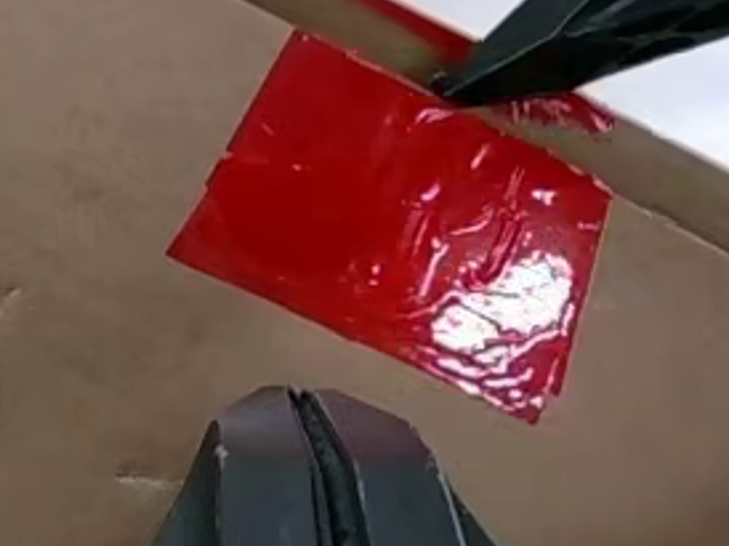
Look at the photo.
<question>Estimate the true distance between point x=152, y=390 and point x=336, y=105. Spell it out.</question>
<answer>Five centimetres</answer>
<question>If you measured straight from point x=435, y=416 to point x=714, y=230 with a ruler, what would you get? Spell it out.</question>
<answer>Six centimetres</answer>
<question>How far off is point x=368, y=288 from whoever took this picture? Spell it out.</question>
<answer>Twelve centimetres</answer>
